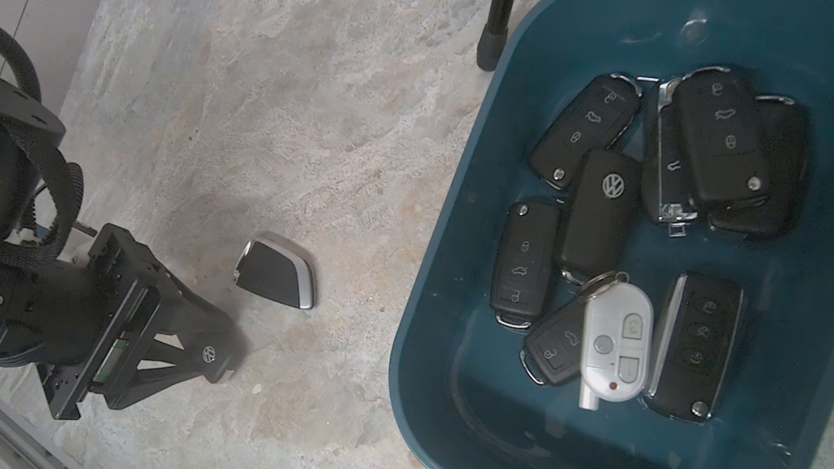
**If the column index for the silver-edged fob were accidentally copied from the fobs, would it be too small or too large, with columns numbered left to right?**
too large

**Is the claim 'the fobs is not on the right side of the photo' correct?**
no

